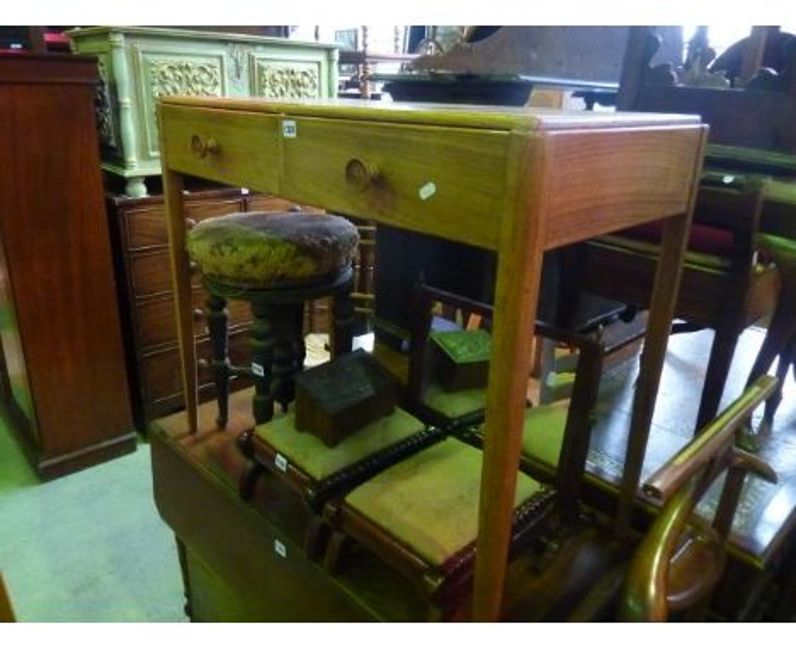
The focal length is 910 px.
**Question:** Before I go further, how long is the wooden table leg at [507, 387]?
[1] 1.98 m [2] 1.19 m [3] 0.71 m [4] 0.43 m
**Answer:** [3] 0.71 m

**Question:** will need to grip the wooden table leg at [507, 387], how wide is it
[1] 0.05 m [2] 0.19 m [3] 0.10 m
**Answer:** [1] 0.05 m

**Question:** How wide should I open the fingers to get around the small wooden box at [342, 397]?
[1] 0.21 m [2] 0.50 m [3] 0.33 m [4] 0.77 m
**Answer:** [1] 0.21 m

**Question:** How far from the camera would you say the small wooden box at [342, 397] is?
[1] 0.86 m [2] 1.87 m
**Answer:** [2] 1.87 m

